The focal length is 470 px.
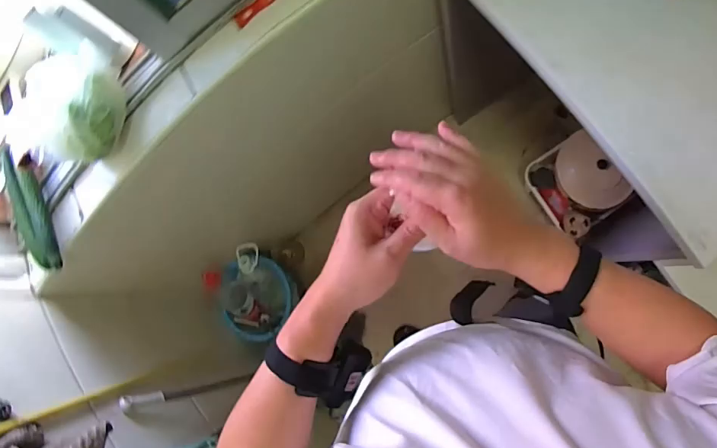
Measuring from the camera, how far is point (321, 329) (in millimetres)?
398

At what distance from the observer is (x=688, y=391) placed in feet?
0.91

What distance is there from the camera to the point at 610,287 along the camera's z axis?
1.156ft

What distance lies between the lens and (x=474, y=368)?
1.228ft

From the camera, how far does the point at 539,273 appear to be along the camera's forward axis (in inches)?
14.87

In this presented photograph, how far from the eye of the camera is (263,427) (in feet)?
1.23

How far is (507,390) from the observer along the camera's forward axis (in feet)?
1.08

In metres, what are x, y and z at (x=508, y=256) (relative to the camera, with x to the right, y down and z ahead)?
(0.124, 0.028, 0.374)

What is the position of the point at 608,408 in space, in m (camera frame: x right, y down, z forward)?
(0.164, 0.129, 0.267)

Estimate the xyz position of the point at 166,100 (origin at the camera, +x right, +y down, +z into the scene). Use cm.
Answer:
(-31.0, -18.5, 67.0)

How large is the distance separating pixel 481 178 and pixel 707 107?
380 millimetres

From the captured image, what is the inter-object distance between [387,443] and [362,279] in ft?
0.44

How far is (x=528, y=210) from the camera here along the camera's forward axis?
127.2cm

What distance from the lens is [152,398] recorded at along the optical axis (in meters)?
0.80
